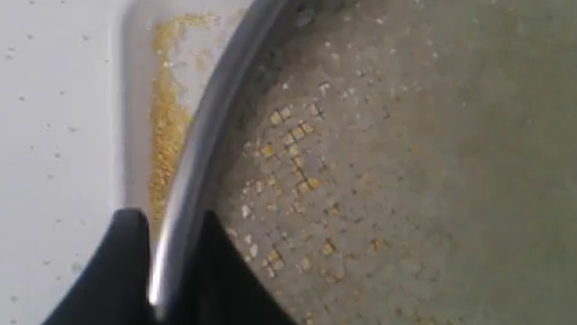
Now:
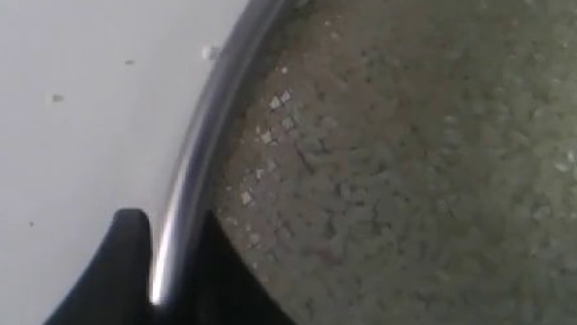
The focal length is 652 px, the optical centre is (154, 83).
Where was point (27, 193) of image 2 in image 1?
out of view
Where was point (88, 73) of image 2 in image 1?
out of view
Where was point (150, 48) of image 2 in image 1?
out of view
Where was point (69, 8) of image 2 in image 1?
out of view
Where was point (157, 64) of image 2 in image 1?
out of view
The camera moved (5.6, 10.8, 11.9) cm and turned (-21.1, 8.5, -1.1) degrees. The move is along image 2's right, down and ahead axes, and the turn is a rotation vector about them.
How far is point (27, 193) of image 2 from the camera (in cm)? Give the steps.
In image 1: out of view, so can't triangulate
Estimated depth ≈ 14.2 cm
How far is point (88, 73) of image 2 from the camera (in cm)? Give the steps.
In image 1: out of view, so can't triangulate
Estimated depth ≈ 14.7 cm
